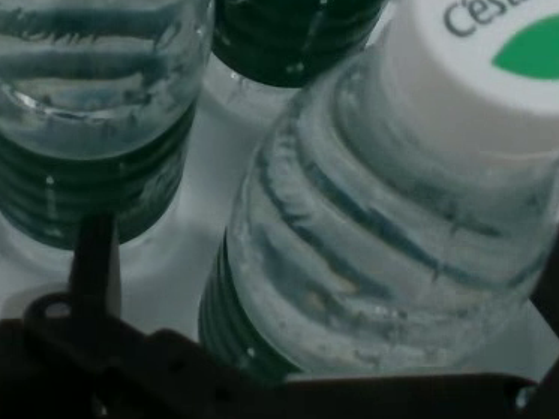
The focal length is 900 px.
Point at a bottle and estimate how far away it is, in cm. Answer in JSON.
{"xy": [399, 205], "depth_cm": 14.5}
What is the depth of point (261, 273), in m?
0.181
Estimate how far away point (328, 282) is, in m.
0.162
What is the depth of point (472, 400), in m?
0.113
